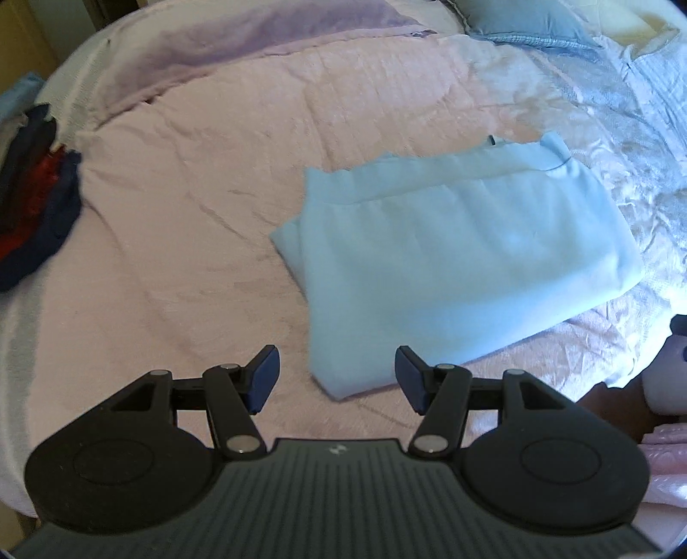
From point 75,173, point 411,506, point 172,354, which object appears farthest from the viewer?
point 75,173

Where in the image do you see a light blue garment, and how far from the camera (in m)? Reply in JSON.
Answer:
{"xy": [464, 257], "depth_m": 0.334}

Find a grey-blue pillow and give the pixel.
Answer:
(528, 21)

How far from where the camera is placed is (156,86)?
0.49m

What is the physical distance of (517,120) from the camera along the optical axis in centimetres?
42.9

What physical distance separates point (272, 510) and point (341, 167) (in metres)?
0.40

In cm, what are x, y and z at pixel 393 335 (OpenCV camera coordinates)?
(5.3, 5.4, 30.6)

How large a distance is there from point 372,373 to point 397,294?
84 mm

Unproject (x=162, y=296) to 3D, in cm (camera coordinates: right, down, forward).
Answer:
(-20.5, 1.9, 33.2)

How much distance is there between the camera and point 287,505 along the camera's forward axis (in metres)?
0.04

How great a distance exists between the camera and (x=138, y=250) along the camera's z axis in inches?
14.16

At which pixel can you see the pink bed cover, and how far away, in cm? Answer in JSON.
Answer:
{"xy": [206, 181], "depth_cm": 39.5}

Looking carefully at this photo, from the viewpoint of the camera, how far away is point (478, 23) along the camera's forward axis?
540 mm

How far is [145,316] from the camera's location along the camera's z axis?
0.32 m

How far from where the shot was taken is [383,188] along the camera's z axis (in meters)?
0.38

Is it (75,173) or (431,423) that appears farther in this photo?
(75,173)

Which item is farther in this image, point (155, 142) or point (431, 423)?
point (155, 142)

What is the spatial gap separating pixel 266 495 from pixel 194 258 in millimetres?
349

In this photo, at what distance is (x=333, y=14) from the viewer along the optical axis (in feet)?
1.67

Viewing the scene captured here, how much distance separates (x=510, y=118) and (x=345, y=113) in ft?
0.91
